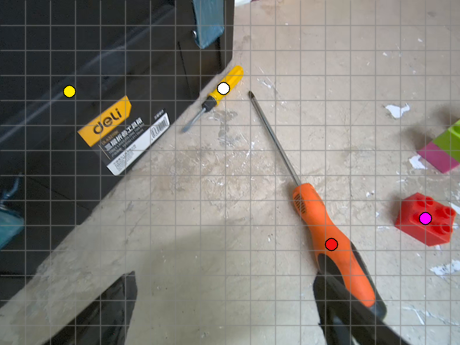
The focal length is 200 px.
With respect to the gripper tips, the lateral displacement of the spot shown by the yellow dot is 0.104 meters left.
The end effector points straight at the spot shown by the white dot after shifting 0.004 meters left and 0.063 meters up.
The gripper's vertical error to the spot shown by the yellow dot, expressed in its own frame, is 0.074 meters up.
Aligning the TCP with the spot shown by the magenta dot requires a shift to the right.
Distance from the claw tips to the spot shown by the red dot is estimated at 0.106 meters.
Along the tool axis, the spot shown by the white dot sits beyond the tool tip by 0.221 meters.
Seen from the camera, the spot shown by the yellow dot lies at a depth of 0.130 meters.
